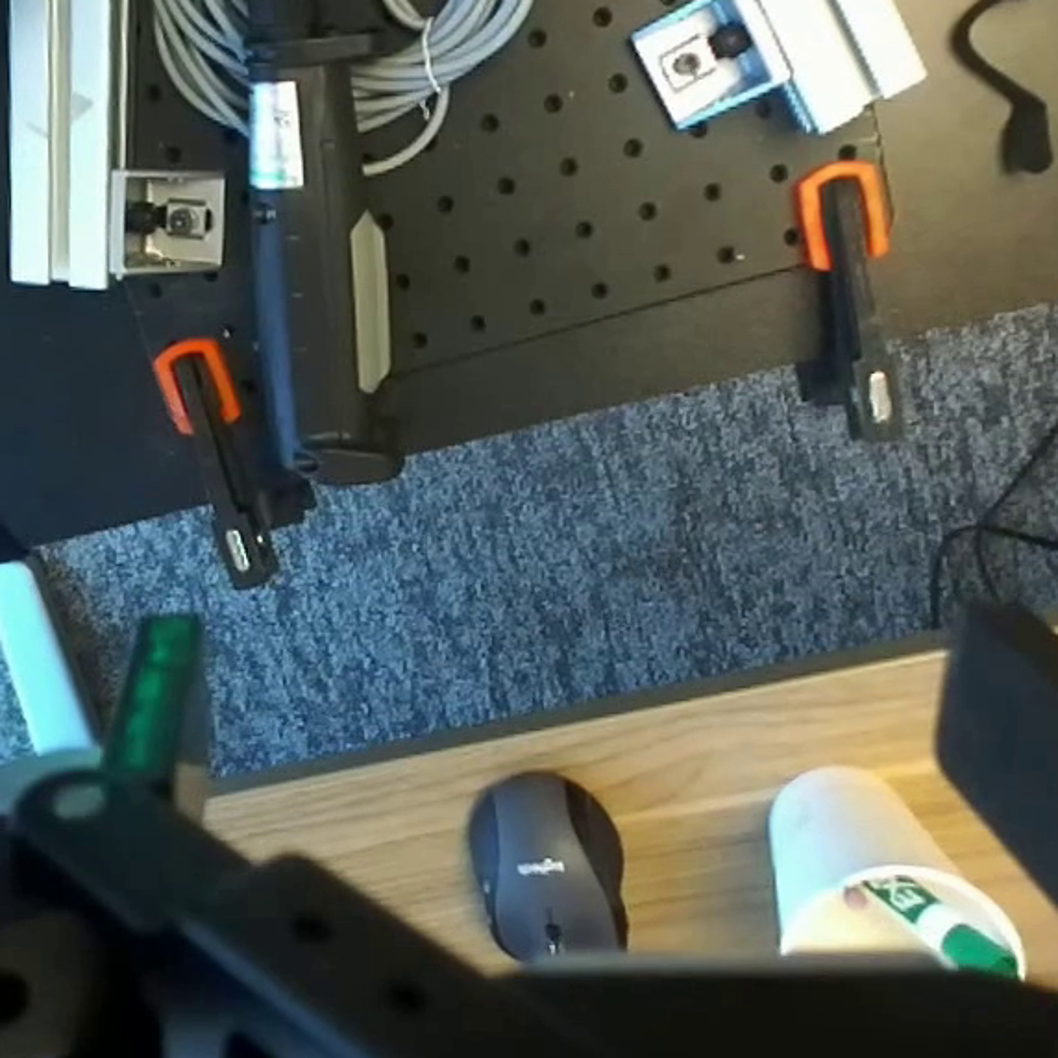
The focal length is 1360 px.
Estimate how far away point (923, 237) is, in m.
0.535
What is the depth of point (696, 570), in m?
1.387
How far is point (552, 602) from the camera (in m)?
1.420
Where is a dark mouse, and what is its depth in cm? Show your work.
Pixel: (546, 849)
Opposite edges: (474, 872), (622, 856)
Span in the image = sqrt((622 - 474)**2 + (872 - 856)**2) = 149 px
Actual span ~ 6.9 cm
Depth = focal length * actual span / span in the image = 1360 * 6.9 / 149 = 63.0 cm
